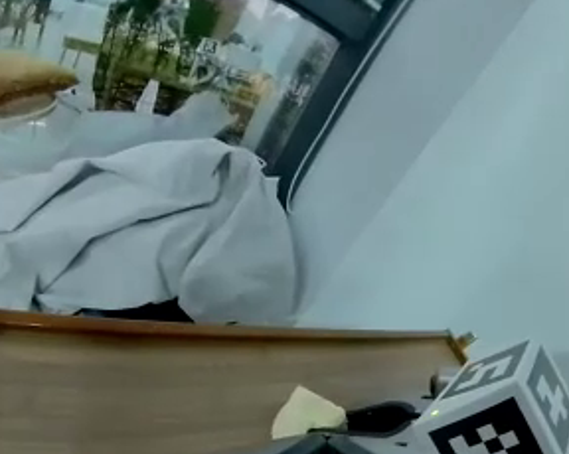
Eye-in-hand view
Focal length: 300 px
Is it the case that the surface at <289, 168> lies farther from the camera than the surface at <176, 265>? Yes.
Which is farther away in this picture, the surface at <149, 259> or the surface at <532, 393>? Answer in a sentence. The surface at <149, 259> is deeper.
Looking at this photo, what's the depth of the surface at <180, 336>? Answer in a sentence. That's 0.252 metres.
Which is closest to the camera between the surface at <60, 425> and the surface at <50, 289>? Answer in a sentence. The surface at <60, 425> is nearer.
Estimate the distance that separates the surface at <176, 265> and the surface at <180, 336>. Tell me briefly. About 0.217 metres apart.
